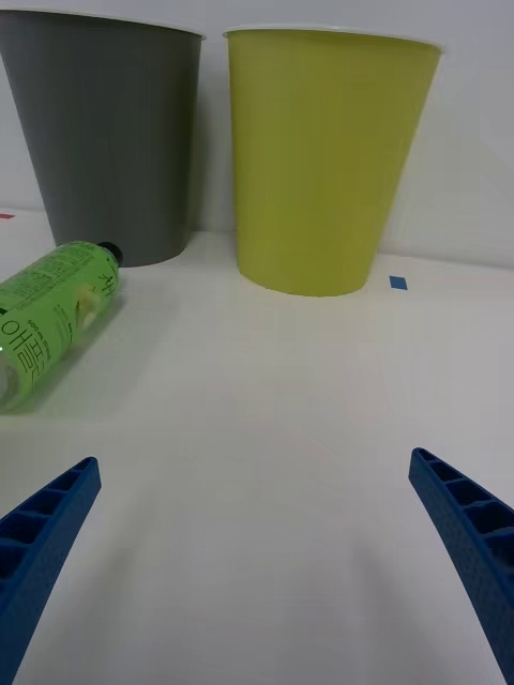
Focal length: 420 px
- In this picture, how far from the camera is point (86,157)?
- 0.401 m.
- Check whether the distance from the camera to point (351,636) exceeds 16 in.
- No.
